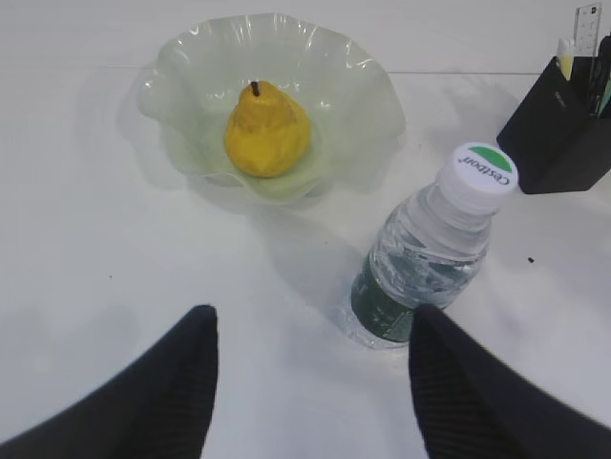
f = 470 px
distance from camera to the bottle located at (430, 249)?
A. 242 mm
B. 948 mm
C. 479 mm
A

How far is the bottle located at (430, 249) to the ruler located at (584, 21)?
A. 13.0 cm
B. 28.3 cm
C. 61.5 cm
B

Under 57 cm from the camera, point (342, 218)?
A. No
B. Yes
B

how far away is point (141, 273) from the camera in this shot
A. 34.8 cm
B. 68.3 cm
A

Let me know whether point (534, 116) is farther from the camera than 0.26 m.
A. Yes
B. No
A

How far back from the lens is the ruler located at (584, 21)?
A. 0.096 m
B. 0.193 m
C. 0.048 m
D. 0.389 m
D

